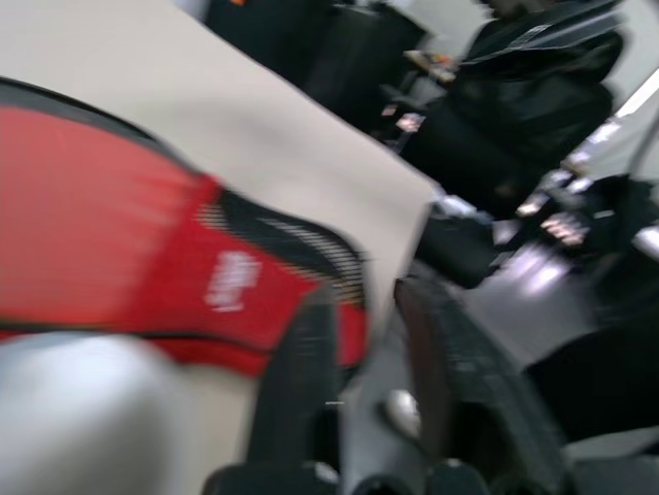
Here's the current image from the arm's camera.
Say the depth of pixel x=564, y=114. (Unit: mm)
I'd say 1036 millimetres.
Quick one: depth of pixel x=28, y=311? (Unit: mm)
It's about 159 millimetres away.
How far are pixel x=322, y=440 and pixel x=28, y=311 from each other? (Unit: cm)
Approximately 15.3 centimetres.
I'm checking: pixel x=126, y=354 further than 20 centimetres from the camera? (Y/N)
N
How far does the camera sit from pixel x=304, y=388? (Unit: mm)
68 millimetres from the camera.
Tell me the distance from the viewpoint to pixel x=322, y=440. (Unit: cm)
Around 6.3 centimetres.
